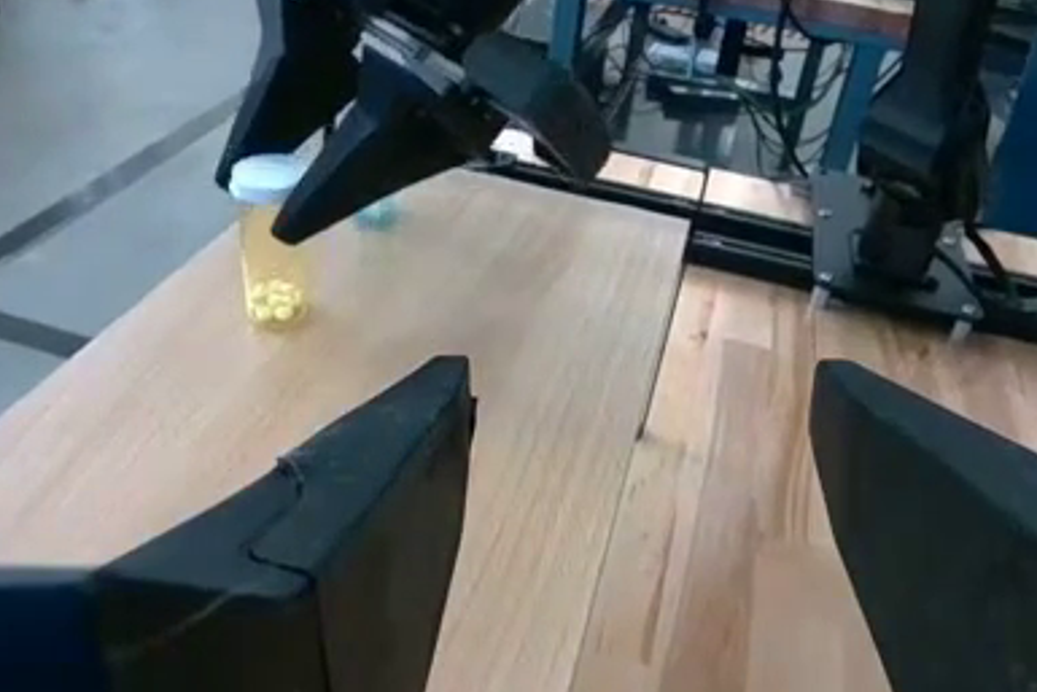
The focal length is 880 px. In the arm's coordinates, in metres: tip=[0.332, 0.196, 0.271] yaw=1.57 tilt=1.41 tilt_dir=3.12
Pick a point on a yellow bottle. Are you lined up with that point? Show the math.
Yellow bottle: at (265, 173)
Spot straight below the gripper: below the image
Gap right in the image ≈ -0.112 m
Gap up in the image ≈ 0.190 m
Image right, in the arm's axes = (cos(yaw), sin(yaw)) = (cos(1.57), sin(1.57)) = (0.001, 1.000)
Image up, in the arm's axes = (-sin(yaw), cos(yaw)) = (-1.000, 0.001)
Move = gap right × image right + gap up × image up = -0.112 × (0.001, 1.000) + 0.190 × (-1.000, 0.001) = (-0.190, -0.112) m
Target = tip + move = (0.332, 0.196) + (-0.190, -0.112) = (0.142, 0.084) m
Length of the move = √((-0.190)² + (-0.112)²) = 0.221 m
Lined up (within 0.02 m)? 0.221 ≥ 0.02, so no
